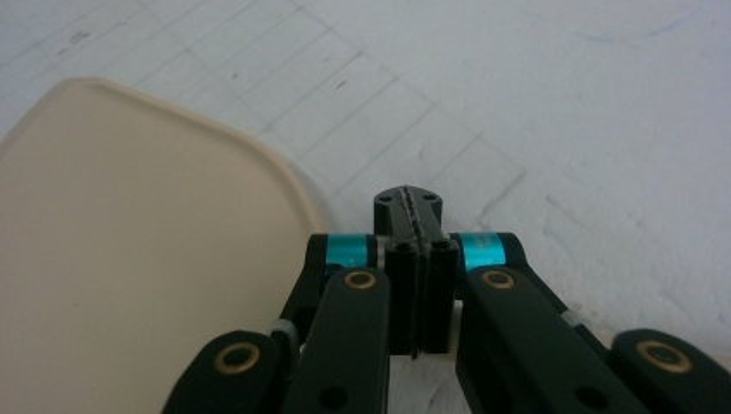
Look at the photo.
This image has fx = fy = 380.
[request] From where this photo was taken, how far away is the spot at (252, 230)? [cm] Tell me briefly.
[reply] 12.1 cm, roughly.
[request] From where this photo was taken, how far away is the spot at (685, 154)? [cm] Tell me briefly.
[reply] 11.7 cm, roughly.
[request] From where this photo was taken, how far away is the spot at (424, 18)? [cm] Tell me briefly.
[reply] 15.1 cm, roughly.
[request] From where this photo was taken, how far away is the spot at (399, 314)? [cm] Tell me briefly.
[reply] 7.7 cm, roughly.
